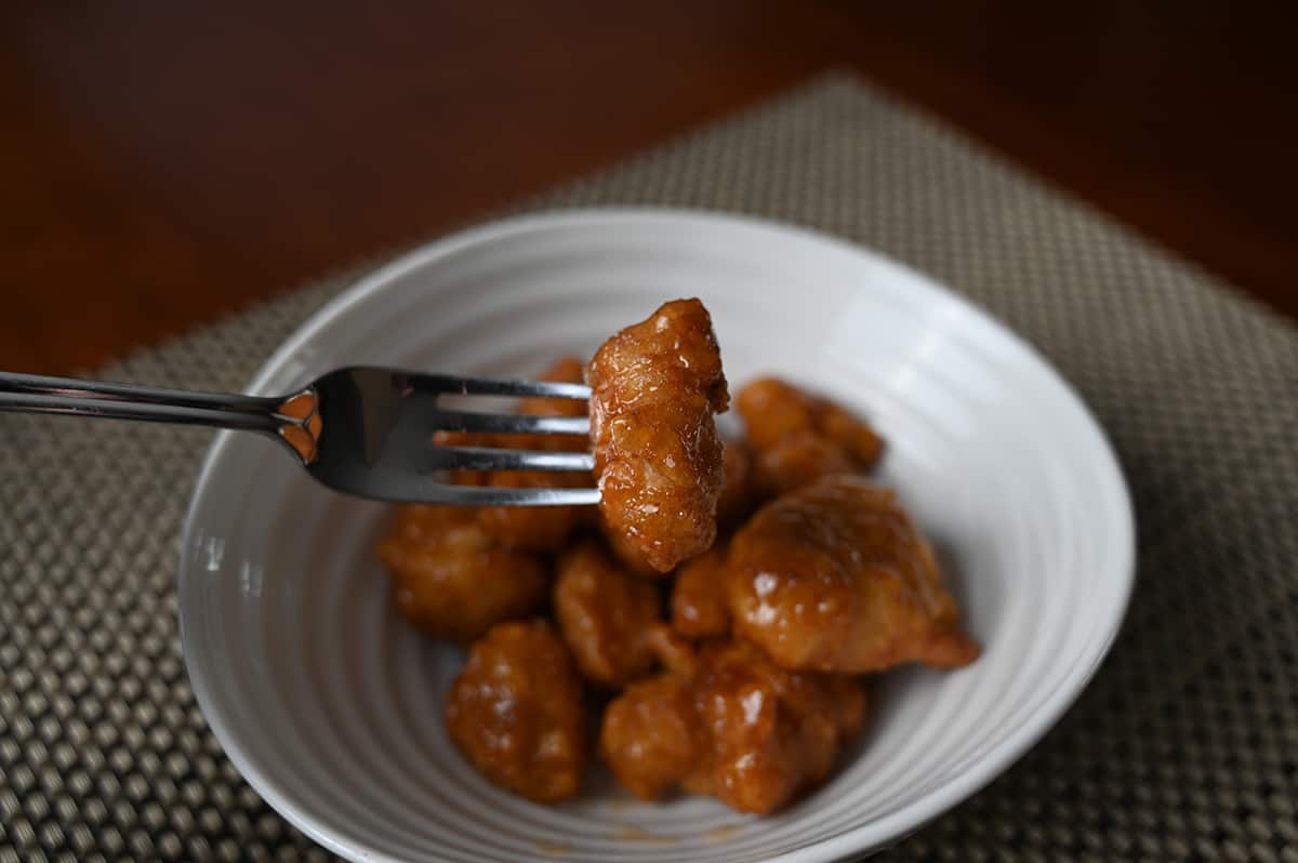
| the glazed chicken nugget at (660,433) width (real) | 2.1 centimeters |
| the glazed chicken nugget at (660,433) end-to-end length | 4.5 centimeters |
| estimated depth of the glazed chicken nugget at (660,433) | 28.4 centimeters |
